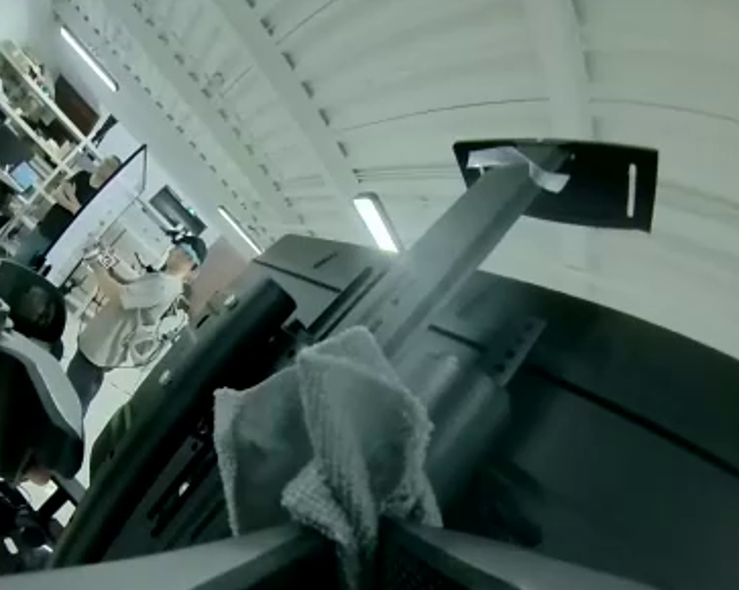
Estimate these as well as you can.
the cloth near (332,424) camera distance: 88 mm.
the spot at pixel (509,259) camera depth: 1951 mm.
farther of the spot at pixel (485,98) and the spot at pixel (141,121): The spot at pixel (141,121).
